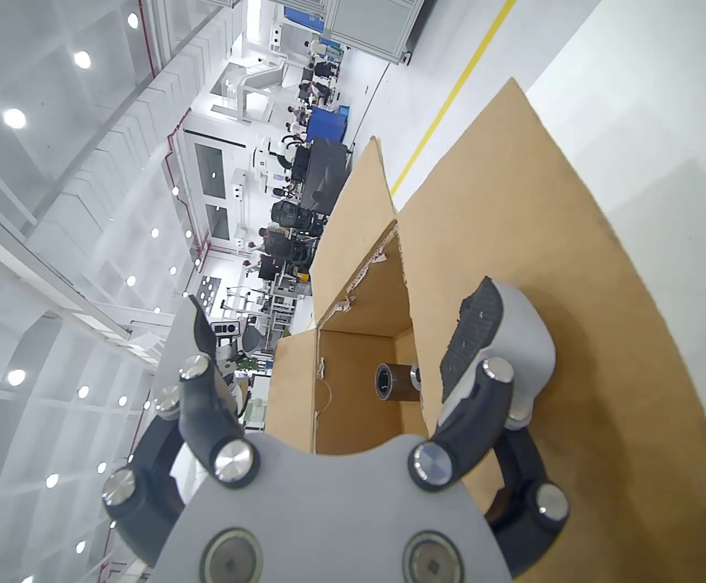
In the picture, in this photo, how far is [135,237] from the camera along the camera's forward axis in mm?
5544

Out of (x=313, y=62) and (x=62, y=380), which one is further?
(x=313, y=62)

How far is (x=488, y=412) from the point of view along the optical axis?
0.214 feet

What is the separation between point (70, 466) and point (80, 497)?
73.1 centimetres

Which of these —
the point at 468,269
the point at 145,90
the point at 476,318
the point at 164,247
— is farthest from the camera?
the point at 164,247

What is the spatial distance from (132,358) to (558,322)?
26.644 ft

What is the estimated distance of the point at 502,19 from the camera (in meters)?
1.220

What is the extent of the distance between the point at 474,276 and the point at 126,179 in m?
6.380

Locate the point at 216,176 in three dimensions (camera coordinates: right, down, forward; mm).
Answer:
(-3368, -2789, 6930)

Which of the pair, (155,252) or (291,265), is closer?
(291,265)

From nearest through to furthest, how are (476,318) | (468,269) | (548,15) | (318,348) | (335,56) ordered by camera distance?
(476,318), (468,269), (318,348), (548,15), (335,56)

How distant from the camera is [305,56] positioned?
587.2 centimetres

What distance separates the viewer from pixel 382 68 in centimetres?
327.5

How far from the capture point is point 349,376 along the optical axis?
1.466 feet

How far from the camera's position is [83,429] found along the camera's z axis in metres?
4.683

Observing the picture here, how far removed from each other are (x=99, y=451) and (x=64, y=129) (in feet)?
19.747

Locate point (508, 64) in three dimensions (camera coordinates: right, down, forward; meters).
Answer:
(0.796, -1.032, 1.157)

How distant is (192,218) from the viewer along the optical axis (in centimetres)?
724.7

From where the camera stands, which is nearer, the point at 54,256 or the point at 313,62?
the point at 54,256

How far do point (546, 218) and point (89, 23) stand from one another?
232.34 inches

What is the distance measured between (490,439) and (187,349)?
0.098 m

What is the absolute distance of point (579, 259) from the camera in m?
0.094

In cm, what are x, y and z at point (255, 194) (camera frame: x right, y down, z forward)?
(-216.7, -212.6, 645.2)
